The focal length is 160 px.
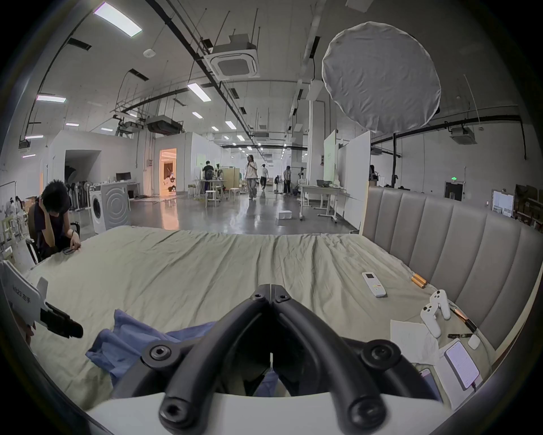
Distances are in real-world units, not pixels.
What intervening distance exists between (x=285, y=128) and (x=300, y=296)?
316.52 inches

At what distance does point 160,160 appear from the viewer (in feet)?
19.870

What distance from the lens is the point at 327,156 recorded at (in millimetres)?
4086

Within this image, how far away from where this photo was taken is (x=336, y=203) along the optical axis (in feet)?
12.249

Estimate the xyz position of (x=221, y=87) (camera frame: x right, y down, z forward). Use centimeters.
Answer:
(-162.5, -420.2, 393.2)

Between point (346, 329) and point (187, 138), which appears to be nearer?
point (346, 329)

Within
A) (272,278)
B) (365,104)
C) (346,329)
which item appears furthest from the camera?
(365,104)

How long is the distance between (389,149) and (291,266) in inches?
385.06

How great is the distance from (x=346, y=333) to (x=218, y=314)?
1.103ft

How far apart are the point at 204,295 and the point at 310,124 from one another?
6.388m

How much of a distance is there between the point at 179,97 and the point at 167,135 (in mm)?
1917

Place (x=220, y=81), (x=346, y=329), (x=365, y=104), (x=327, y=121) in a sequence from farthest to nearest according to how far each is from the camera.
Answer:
(x=327, y=121) > (x=220, y=81) > (x=365, y=104) > (x=346, y=329)

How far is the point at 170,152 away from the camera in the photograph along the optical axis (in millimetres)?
6174

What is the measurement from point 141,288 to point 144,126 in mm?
8237

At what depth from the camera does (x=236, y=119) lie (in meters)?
6.556

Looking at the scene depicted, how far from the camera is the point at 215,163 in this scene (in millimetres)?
7027

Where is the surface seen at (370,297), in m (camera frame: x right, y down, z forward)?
(0.326, 0.262, 0.424)

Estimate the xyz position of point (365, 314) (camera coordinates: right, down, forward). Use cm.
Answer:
(27.0, 27.8, 35.8)

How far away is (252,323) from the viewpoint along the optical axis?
71mm

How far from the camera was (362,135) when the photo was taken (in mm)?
2330

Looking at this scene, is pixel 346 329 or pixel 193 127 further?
pixel 193 127

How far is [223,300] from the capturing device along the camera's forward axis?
1.388ft
